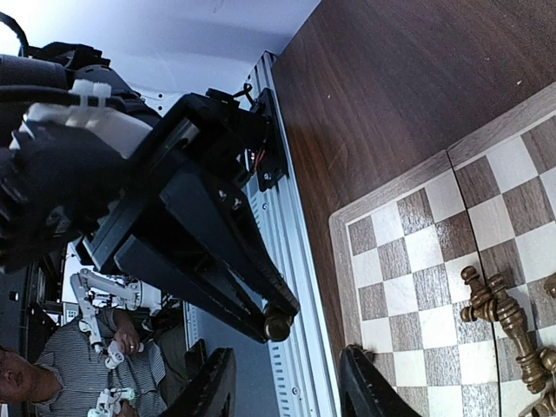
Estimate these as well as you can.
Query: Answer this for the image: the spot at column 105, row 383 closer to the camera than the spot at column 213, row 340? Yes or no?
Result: no
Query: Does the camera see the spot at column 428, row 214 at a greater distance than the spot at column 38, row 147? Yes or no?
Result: yes
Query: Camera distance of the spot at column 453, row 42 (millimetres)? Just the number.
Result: 220
